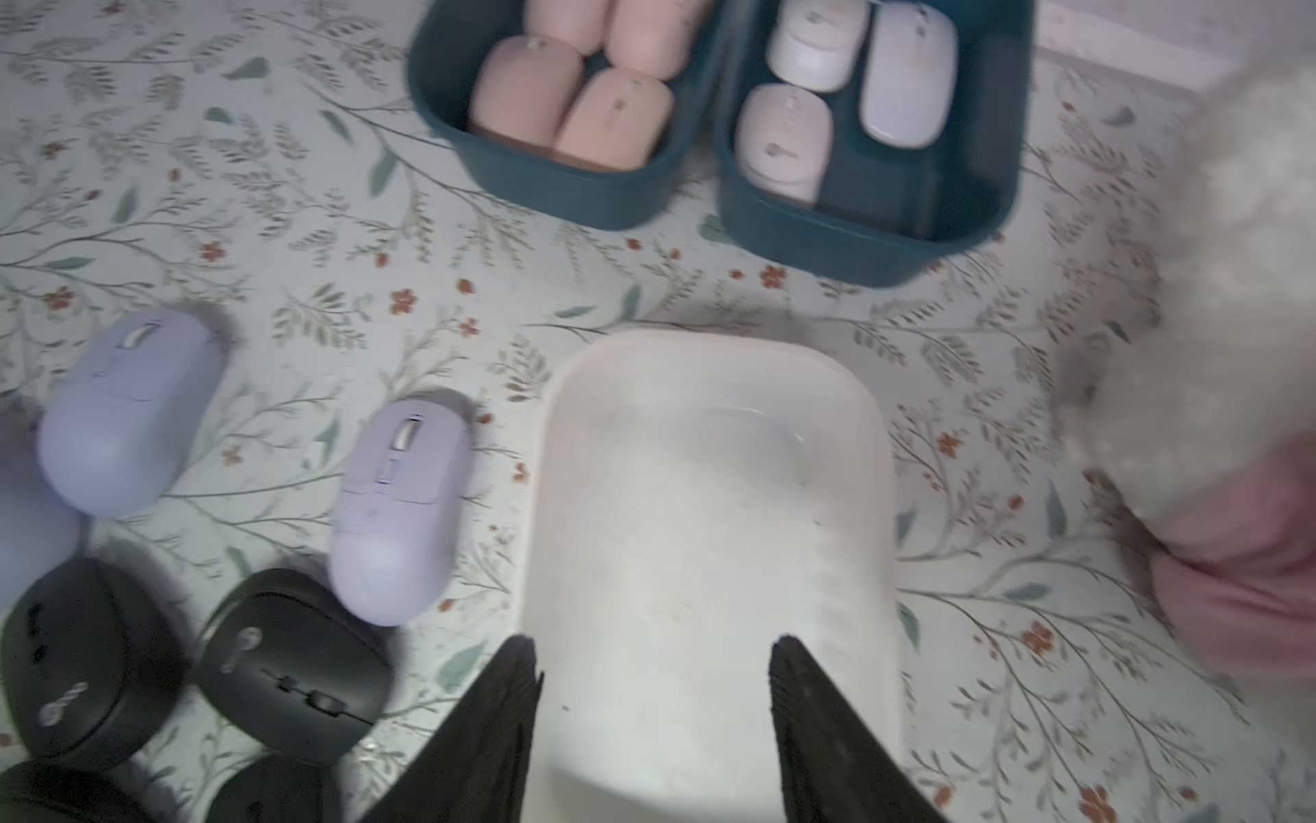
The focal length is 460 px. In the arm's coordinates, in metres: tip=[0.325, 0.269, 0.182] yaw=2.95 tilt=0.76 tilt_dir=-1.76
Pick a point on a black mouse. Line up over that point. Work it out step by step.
Black mouse: pixel (295, 670)
Spot straight below the gripper: (656, 596)
Gap right in the picture ≈ -0.169 m
Gap up in the picture ≈ -0.030 m
Picture right, in the arm's axes = (cos(yaw), sin(yaw)) = (cos(2.95), sin(2.95)) = (-0.982, 0.190)
Picture up, in the arm's axes = (-sin(yaw), cos(yaw)) = (-0.190, -0.982)
Move = gap right × picture right + gap up × picture up = -0.169 × (-0.982, 0.190) + (-0.030) × (-0.190, -0.982) = (0.172, -0.003) m
Goal = tip + move = (0.325, 0.269) + (0.172, -0.003) = (0.497, 0.266) m
Distance to move = √(0.172² + (-0.003)²) = 0.172 m
Lined up before moving (within 0.02 m)? 0.172 ≥ 0.02, so no
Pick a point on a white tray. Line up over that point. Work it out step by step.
White tray: pixel (710, 509)
Spot straight below the gripper: (656, 596)
Gap right in the picture ≈ 0.031 m
Gap up in the picture ≈ 0.044 m
Picture right, in the arm's axes = (cos(yaw), sin(yaw)) = (cos(2.95), sin(2.95)) = (-0.982, 0.190)
Picture up, in the arm's axes = (-sin(yaw), cos(yaw)) = (-0.190, -0.982)
Move = gap right × picture right + gap up × picture up = 0.031 × (-0.982, 0.190) + 0.044 × (-0.190, -0.982) = (-0.039, -0.037) m
Goal = tip + move = (0.325, 0.269) + (-0.039, -0.037) = (0.286, 0.232) m
Distance to move = √((-0.039)² + (-0.037)²) = 0.054 m
Lined up before moving (within 0.02 m)? 0.054 ≥ 0.02, so no
